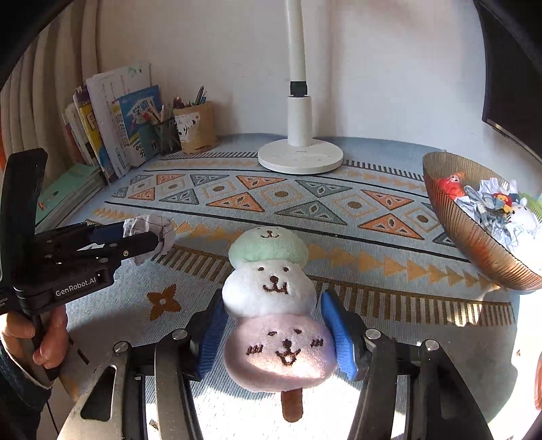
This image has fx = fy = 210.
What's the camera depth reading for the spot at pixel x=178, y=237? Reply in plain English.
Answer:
That's 23.6 cm.
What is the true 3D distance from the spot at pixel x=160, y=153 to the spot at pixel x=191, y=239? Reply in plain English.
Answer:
I get 44.7 cm.
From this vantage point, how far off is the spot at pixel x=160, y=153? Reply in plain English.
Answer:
The spot at pixel x=160, y=153 sits about 51.1 cm away.
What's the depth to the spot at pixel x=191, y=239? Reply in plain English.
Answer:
It's 23.1 cm away.
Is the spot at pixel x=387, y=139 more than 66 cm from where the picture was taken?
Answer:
no
